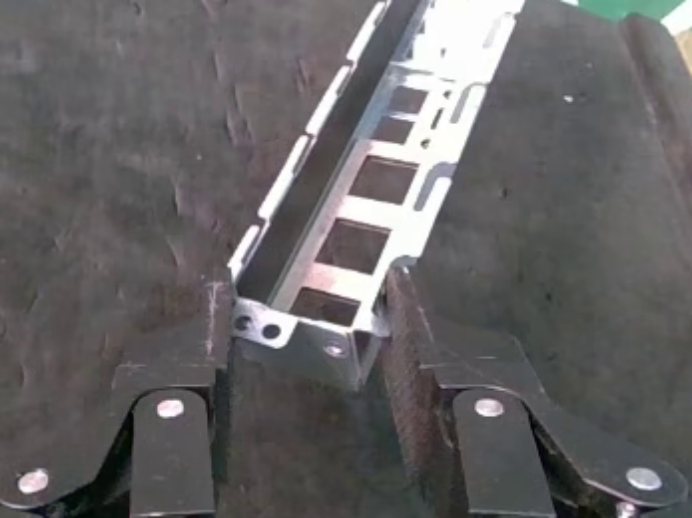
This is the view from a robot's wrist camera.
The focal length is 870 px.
(1) What is the distance between the camera and point [318, 64]?
Solution: 24.6cm
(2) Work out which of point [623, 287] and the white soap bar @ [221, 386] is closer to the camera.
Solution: white soap bar not found
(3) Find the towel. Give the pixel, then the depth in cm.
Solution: not visible
(4) Locate the bar with one point.
Solution: [383, 154]
(5) Work out how far point [683, 232] is from point [224, 104].
Solution: 18.1cm
